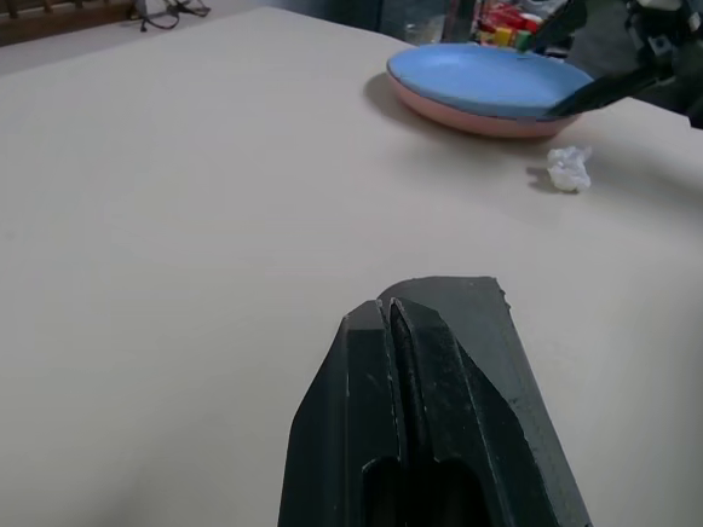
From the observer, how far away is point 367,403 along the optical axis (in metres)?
0.064

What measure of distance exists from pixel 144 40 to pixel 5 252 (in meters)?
0.373

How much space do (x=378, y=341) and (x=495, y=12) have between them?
1298 millimetres

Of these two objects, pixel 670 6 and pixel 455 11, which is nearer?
pixel 670 6

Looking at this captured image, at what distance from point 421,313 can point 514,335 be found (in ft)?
0.334

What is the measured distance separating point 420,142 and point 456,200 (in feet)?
0.265

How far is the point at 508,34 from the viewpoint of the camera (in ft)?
3.629

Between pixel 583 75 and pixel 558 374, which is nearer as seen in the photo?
pixel 558 374

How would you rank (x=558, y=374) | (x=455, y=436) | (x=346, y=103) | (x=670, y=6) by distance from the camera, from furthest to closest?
1. (x=346, y=103)
2. (x=670, y=6)
3. (x=558, y=374)
4. (x=455, y=436)

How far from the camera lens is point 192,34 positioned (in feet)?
1.794

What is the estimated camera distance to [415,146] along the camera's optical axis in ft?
1.221

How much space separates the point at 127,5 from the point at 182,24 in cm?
6.9

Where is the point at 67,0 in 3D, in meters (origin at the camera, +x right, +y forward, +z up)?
(-0.339, 0.562, 0.315)

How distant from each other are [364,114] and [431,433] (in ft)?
1.245

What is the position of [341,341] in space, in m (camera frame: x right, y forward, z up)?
(-0.002, 0.077, -0.013)

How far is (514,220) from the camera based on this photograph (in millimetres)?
309

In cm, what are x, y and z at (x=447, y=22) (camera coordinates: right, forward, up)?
(17.5, 88.3, 44.4)

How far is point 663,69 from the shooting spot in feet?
1.073

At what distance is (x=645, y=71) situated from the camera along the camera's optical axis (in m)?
0.335

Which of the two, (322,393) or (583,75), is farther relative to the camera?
(583,75)

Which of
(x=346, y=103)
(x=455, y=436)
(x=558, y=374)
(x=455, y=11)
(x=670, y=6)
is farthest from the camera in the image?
(x=455, y=11)

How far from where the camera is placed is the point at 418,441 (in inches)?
2.40

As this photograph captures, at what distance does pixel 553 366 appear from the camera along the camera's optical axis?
216 mm
